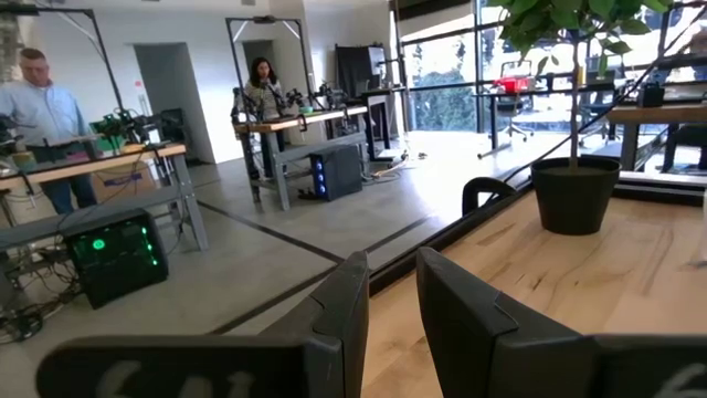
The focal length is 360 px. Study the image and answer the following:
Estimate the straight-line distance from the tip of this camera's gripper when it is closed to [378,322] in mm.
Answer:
315

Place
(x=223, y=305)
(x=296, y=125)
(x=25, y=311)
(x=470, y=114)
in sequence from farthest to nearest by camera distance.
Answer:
(x=470, y=114) > (x=296, y=125) > (x=25, y=311) > (x=223, y=305)

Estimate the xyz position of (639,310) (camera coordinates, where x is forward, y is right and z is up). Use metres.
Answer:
(0.367, 0.292, -0.112)

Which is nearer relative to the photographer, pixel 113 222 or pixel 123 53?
pixel 113 222

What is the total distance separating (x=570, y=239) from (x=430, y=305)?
533mm

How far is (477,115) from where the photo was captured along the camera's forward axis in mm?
4482

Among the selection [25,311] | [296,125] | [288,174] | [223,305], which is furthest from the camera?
[288,174]

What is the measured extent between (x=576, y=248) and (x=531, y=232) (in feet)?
0.24

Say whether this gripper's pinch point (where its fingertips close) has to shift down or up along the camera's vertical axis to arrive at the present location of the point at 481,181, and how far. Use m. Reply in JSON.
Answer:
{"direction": "up", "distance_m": 0.060}

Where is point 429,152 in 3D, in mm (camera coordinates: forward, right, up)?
(4694, 943, 661)

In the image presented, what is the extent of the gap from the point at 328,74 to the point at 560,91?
2.82 m

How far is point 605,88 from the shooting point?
9.964 feet

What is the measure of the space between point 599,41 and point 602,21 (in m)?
0.02

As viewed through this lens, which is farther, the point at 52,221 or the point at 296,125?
the point at 296,125

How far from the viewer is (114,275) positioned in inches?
88.71

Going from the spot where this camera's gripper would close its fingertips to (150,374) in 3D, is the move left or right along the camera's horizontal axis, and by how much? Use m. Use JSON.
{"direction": "left", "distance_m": 0.031}

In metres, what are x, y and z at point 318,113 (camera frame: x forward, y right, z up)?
(3.448, -0.371, 0.858)

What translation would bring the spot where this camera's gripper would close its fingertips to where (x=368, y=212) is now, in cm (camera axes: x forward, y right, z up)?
(296.3, 8.6, -6.9)

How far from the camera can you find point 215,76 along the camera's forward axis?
546.6cm

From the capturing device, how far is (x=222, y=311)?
1.94 m

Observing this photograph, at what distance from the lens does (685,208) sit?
0.58m

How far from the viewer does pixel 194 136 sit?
569.9 centimetres

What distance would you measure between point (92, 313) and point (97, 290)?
0.16 meters

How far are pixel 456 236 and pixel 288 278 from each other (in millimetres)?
1750

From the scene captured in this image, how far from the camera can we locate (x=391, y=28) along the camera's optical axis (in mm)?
4945

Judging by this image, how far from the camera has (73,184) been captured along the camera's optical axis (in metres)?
2.52

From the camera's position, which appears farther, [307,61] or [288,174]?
[307,61]
